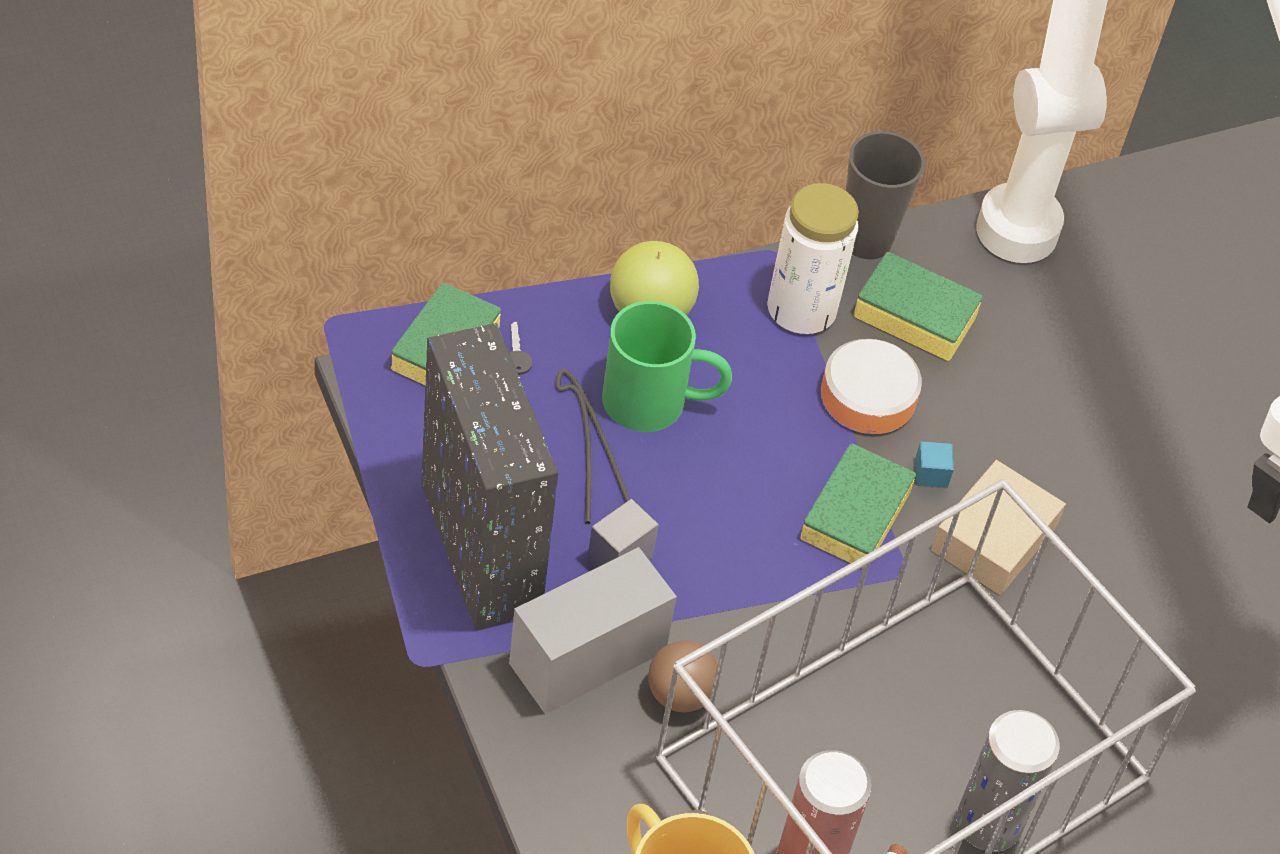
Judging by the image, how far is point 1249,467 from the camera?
7.195 ft

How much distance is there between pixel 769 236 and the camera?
282.0 centimetres

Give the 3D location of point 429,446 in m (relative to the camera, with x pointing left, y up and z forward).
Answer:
(0.172, -0.016, 2.028)

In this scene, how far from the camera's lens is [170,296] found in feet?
10.483

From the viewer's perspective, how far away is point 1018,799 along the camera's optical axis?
5.924 ft

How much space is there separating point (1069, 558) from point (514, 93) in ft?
2.690

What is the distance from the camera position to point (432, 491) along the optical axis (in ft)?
6.750

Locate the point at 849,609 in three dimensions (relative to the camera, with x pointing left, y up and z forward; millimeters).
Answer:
(-174, -151, 2063)

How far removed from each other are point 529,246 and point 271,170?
35.0cm

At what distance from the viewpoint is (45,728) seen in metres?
2.805

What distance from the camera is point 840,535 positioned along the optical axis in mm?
2073

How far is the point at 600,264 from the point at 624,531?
75.9cm

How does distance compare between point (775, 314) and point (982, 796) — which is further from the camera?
point (775, 314)

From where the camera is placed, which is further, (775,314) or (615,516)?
(775,314)

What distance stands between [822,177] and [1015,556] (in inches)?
31.93

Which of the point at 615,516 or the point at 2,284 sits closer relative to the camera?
the point at 615,516

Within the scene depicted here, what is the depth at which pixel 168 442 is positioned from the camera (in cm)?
305.7
